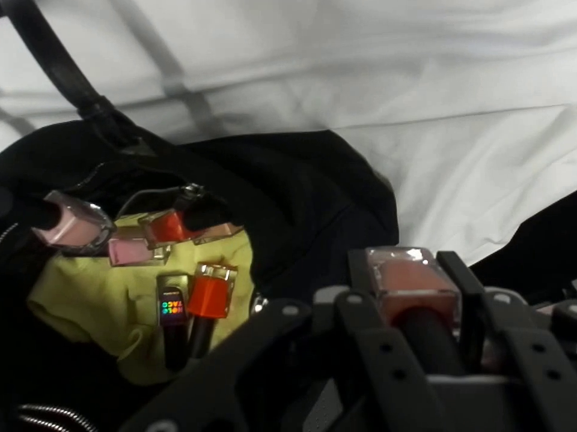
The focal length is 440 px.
please estimate depth for the dark bottle at (172,303)
Answer in centimetres. Answer in JSON.
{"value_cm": 39}

Compute the depth of the red bottle at (166,228) in camera coordinates. Answer in centimetres. Answer in JSON.
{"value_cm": 34}

What's farther from the viewpoint: the peach bottle at (218,233) or the pale pink bottle at (77,227)? Answer in JSON.
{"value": "peach bottle"}

Has the dusty pink bottle at (411,282) got more than 8 cm of space between it and the camera? Answer in JSON.
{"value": true}

What's the distance to the orange-red bottle at (210,296) from the camera position, in centimetres? Answer in JSON.
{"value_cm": 38}

what depth is the spot at (258,352) at
Answer in centimetres. Answer in JSON.
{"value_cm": 10}

